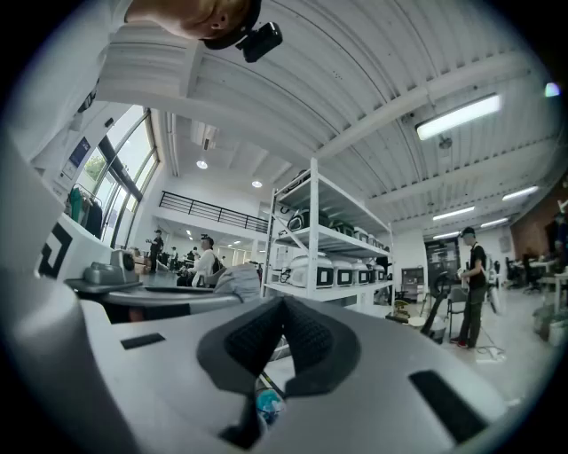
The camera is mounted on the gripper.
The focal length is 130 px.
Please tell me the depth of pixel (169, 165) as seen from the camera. ~463.1 cm
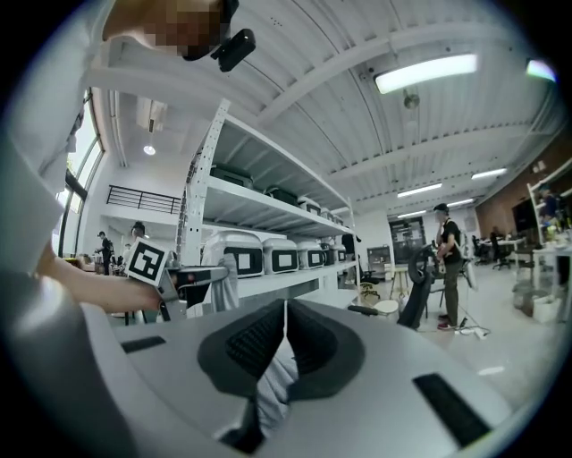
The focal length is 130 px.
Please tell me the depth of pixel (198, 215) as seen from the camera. ~42.4 cm
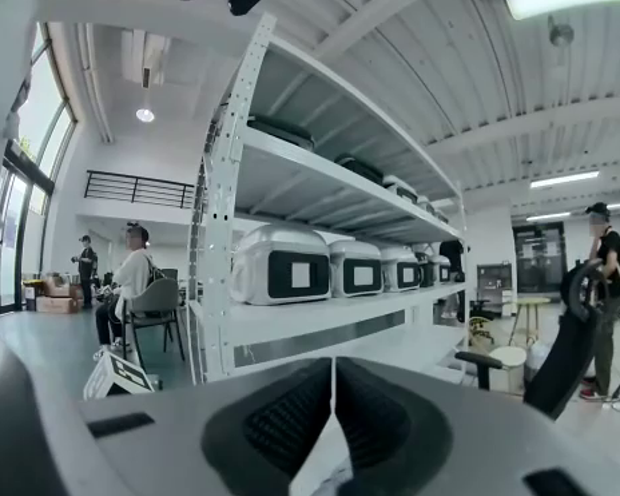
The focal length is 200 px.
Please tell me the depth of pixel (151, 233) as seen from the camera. ~502.2 cm
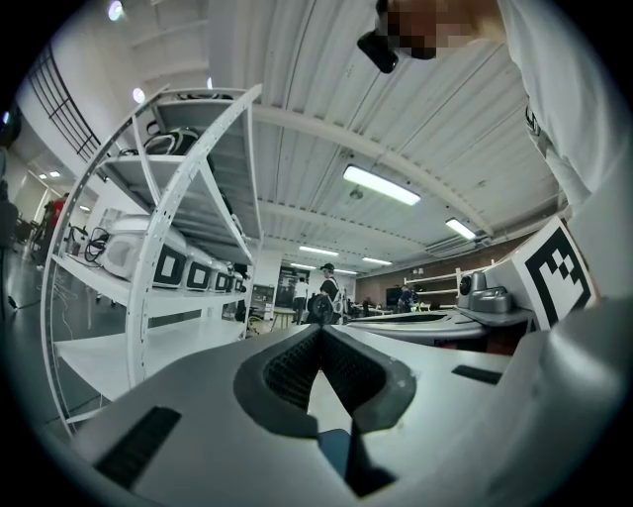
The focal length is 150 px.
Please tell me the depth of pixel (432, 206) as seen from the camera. ~240.7 cm
